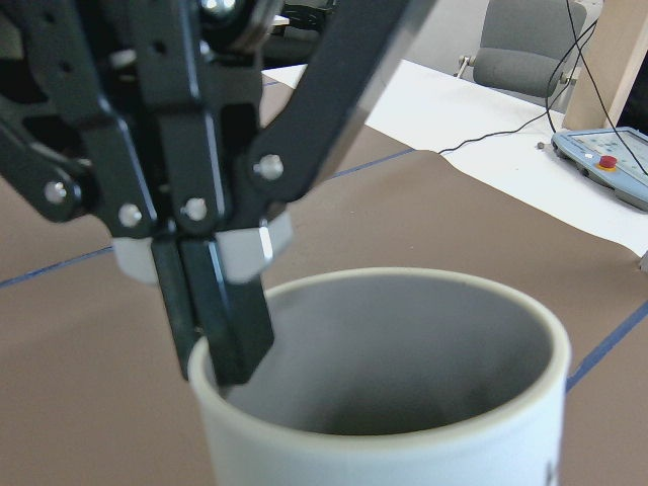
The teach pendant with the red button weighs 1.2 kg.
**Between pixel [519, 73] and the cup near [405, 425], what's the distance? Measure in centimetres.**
Just about 233 centimeters.

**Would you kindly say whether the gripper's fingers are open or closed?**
The gripper's fingers are closed.

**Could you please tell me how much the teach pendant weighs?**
The teach pendant weighs 1.2 kg.

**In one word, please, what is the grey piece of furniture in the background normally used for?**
Sitting

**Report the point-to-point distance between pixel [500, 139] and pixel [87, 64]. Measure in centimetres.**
I'd say 109 centimeters.

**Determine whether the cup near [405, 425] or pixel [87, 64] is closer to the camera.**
I'd say pixel [87, 64].

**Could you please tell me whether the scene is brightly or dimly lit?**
The scene is brightly lit.

